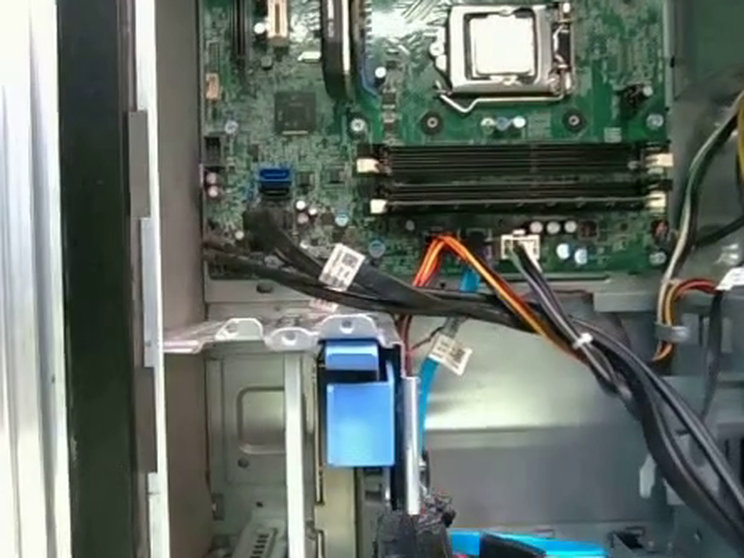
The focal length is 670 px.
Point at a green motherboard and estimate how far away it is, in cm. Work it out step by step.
Location: (433, 46)
Edge pixels: (203, 74), (664, 70)
Apparent size = sqrt((664 - 203)^2 + (74 - 70)^2) = 461 px
Real size: about 24.3 cm
Distance from the camera = focal length * real size / apparent size = 670 * 24.3 / 461 = 35.3 cm
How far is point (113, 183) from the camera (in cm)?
19.0
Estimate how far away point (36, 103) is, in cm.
36.4
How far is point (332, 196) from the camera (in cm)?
34.8
